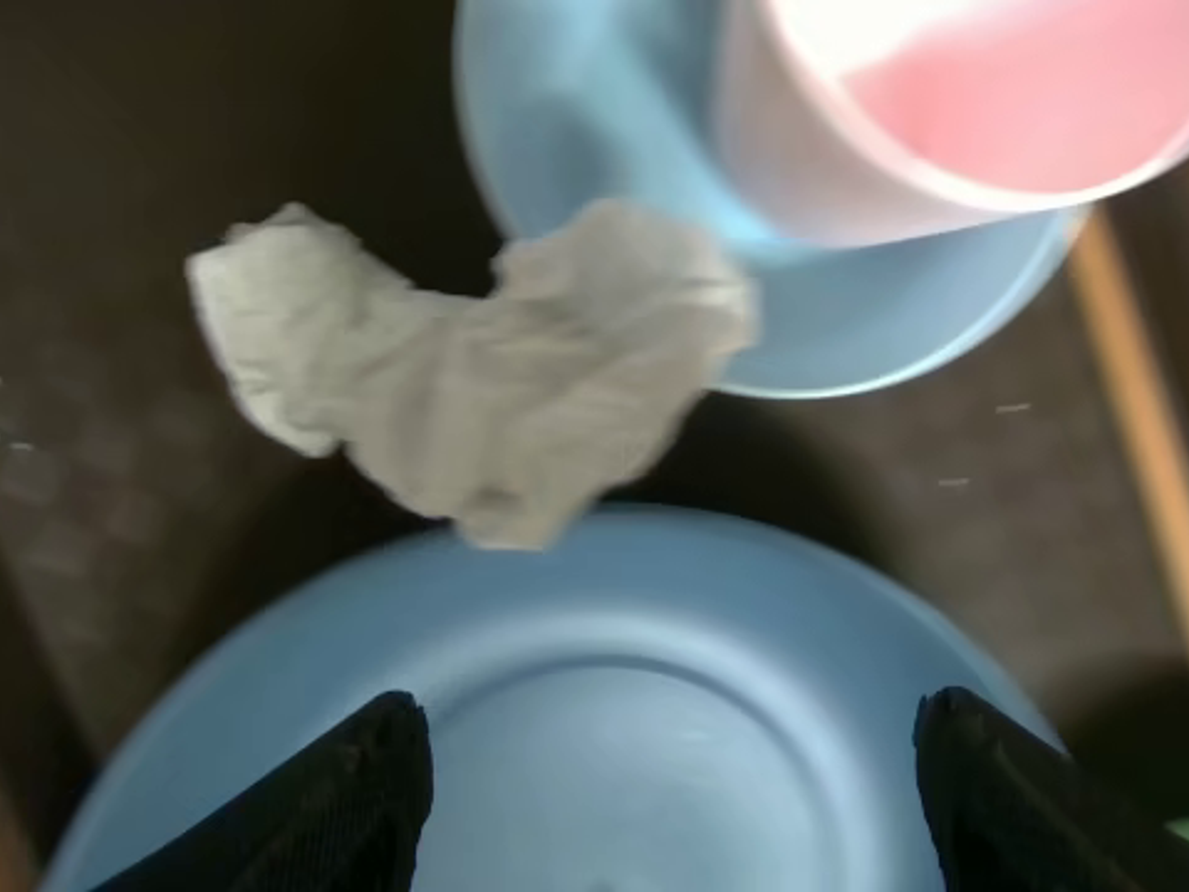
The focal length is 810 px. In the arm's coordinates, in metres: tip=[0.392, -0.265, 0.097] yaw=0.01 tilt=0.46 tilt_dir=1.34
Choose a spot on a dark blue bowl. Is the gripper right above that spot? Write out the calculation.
Dark blue bowl: at (662, 655)
Spot straight below the gripper: (616, 593)
Gap right in the image ~ 0.012 m
Gap up in the image ~ -0.017 m
Image right, in the arm's axes = (cos(yaw), sin(yaw)) = (cos(0.01), sin(0.01)) = (1.000, 0.010)
Image up, in the arm's axes = (-sin(yaw), cos(yaw)) = (-0.010, 1.000)
Move = gap right * image right + gap up * image up = 0.012 * (1.000, 0.010) + (-0.017) * (-0.010, 1.000) = (0.012, -0.017) m
Goal = tip + move = (0.392, -0.265) + (0.012, -0.017) = (0.404, -0.282) m
Distance to move = sqrt(0.012**2 + (-0.017)**2) = 0.021 m
Lined up (within 0.02 m)? 0.021 >= 0.02, so no
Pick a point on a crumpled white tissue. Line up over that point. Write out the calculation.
Crumpled white tissue: at (466, 372)
Spot straight below the gripper: (616, 593)
Gap right in the image ~ -0.029 m
Gap up in the image ~ 0.045 m
Image right, in the arm's axes = (cos(yaw), sin(yaw)) = (cos(0.01), sin(0.01)) = (1.000, 0.010)
Image up, in the arm's axes = (-sin(yaw), cos(yaw)) = (-0.010, 1.000)
Move = gap right * image right + gap up * image up = -0.029 * (1.000, 0.010) + 0.045 * (-0.010, 1.000) = (-0.029, 0.045) m
Goal = tip + move = (0.392, -0.265) + (-0.029, 0.045) = (0.363, -0.220) m
Distance to move = sqrt((-0.029)**2 + 0.045**2) = 0.054 m
Lined up before the move (within 0.02 m)? 0.054 >= 0.02, so no
